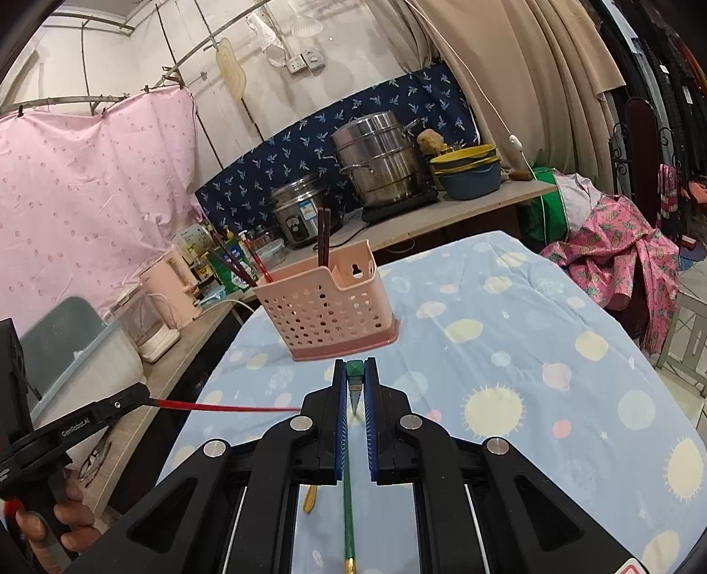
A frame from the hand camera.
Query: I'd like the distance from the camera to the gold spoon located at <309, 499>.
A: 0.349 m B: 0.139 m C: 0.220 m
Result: C
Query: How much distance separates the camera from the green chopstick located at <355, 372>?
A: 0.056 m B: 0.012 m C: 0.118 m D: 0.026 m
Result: C
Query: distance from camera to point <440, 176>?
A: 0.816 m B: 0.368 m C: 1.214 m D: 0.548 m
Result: A
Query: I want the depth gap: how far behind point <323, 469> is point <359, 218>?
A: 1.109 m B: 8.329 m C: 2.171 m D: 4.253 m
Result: A
